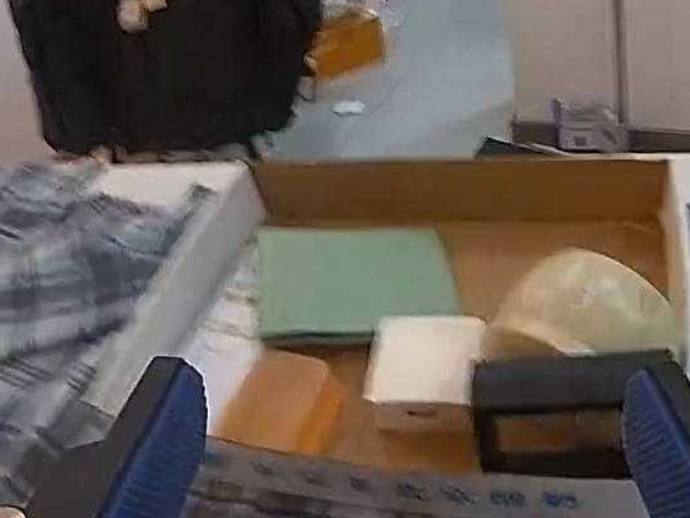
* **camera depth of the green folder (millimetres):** 373
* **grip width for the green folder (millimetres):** 94
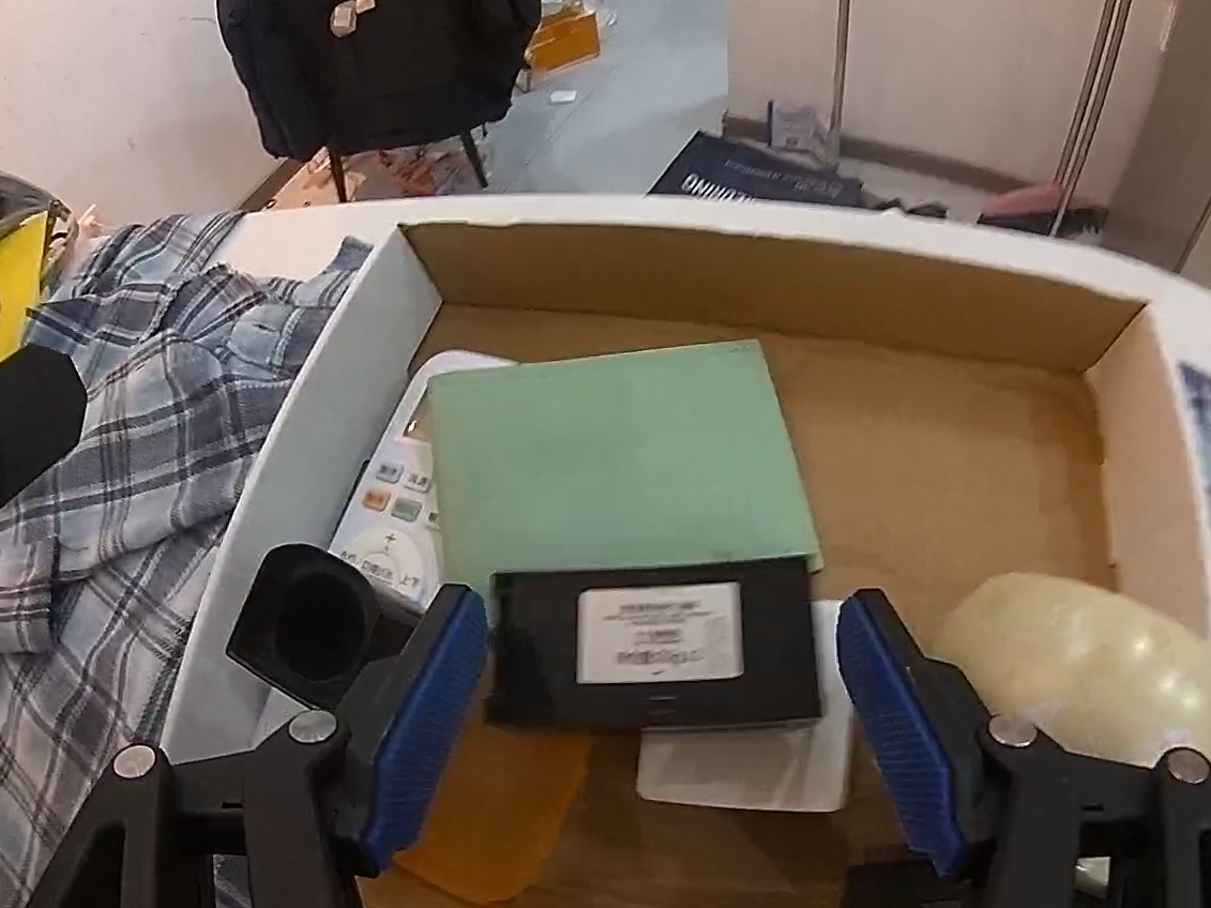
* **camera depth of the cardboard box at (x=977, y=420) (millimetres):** 180
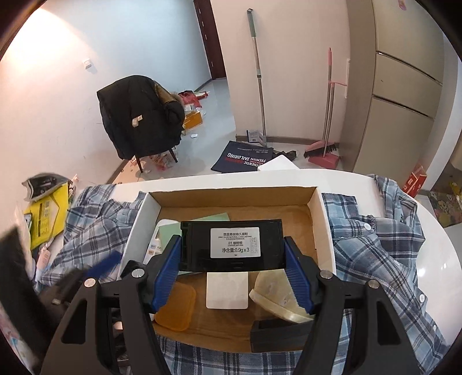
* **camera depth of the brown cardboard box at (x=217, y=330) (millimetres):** 153
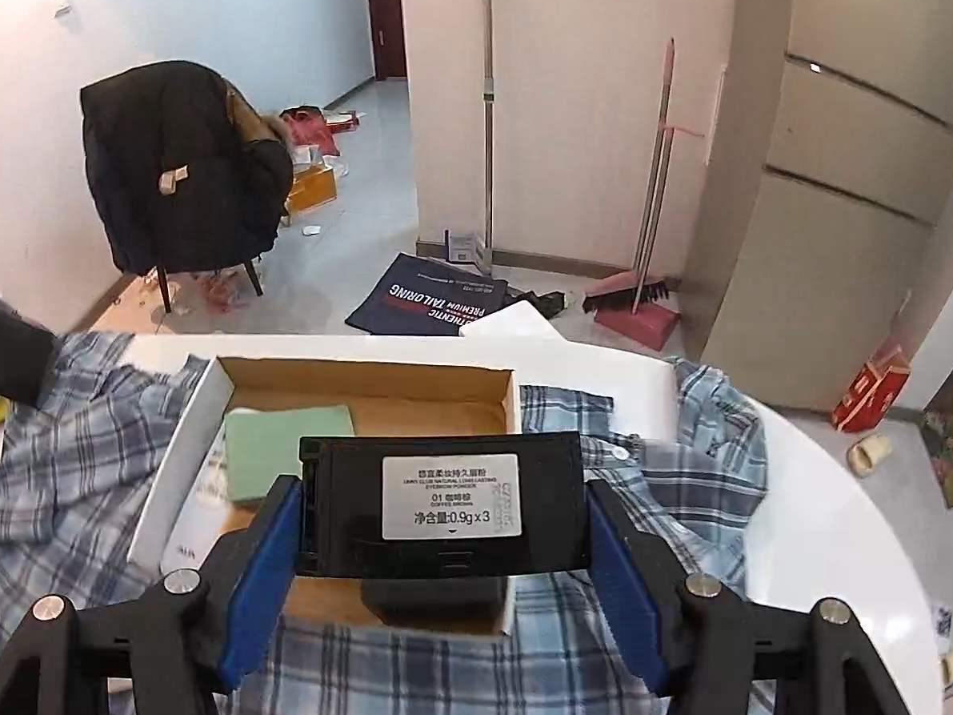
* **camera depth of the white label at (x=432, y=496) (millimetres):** 107
